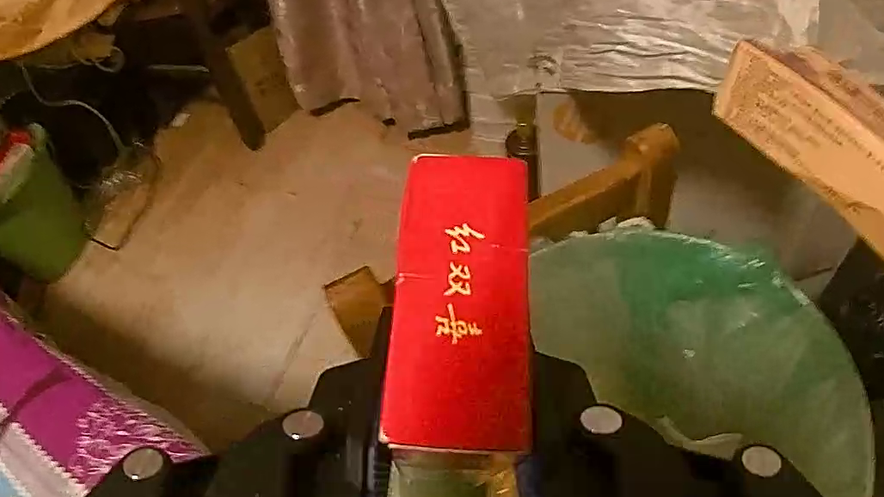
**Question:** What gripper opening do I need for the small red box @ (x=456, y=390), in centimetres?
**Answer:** That'd be about 2.2 cm.

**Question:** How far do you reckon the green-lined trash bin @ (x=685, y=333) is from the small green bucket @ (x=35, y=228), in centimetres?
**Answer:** It's about 133.6 cm.

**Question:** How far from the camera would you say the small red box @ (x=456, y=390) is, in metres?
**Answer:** Roughly 0.078 m.

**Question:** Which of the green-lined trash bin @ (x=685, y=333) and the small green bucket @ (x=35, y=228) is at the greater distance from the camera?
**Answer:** The small green bucket is further.

